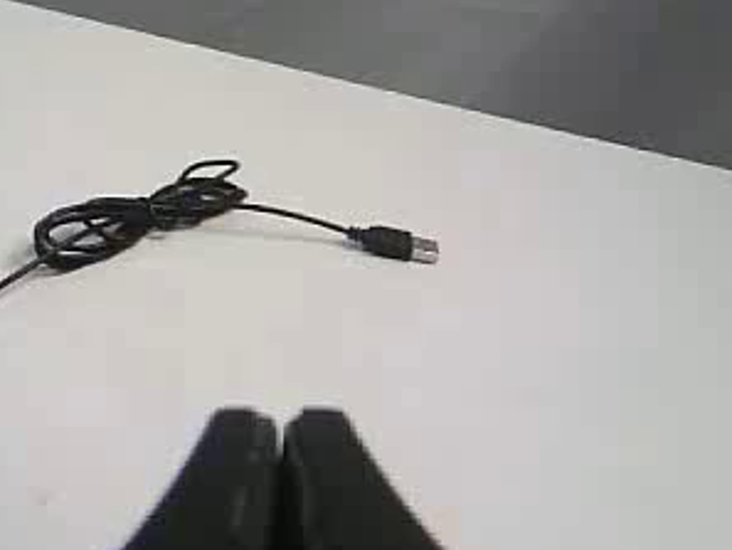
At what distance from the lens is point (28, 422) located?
386 mm

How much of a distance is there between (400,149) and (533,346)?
0.514 feet

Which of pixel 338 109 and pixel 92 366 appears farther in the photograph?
pixel 338 109

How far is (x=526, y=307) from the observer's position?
50.4cm

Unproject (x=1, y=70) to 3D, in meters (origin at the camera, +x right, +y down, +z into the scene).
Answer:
(-0.181, -0.102, 0.588)

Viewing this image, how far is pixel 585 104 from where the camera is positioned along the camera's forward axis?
1028mm

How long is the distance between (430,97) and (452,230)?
0.510 m

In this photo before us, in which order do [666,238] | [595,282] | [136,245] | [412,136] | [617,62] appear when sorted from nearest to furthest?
[136,245], [595,282], [666,238], [412,136], [617,62]

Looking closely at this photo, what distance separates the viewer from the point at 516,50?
101.0 centimetres

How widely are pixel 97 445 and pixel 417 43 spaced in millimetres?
689

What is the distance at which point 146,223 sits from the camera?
490 mm

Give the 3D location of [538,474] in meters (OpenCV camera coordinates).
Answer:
(0.057, 0.067, 0.418)

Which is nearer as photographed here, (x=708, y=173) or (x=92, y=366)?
(x=92, y=366)

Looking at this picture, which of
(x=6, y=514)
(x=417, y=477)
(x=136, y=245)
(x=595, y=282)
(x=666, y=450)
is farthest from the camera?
(x=595, y=282)

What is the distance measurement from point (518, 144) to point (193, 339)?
255mm

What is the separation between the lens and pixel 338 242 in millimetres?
517

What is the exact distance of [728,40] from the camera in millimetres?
993

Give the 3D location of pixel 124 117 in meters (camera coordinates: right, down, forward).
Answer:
(-0.116, -0.076, 0.573)

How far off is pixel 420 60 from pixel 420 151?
1.429 feet

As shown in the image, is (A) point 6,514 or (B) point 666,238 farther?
(B) point 666,238

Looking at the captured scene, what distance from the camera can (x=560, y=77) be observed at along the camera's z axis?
3.339ft

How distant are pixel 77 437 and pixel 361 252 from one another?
6.61 inches

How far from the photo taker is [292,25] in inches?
39.97
